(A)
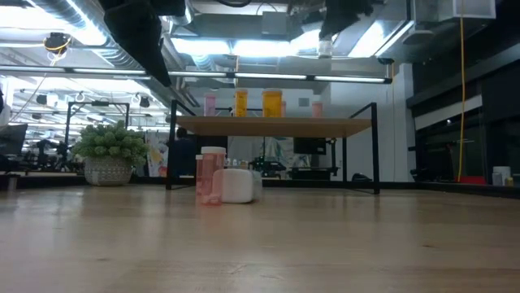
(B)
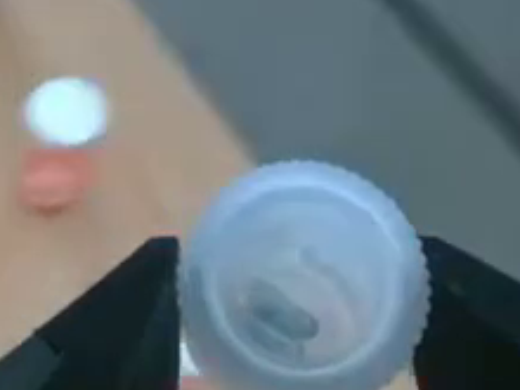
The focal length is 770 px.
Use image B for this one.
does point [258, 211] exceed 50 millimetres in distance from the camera yes
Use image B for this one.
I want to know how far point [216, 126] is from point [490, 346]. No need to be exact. 272 millimetres
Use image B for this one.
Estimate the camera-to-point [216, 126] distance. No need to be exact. 348 millimetres
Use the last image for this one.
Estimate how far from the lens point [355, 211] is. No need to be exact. 100 millimetres
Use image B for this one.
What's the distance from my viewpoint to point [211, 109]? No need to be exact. 352 millimetres
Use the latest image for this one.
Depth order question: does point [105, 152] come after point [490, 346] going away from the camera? yes
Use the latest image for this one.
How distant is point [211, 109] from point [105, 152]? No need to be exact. 55 millimetres
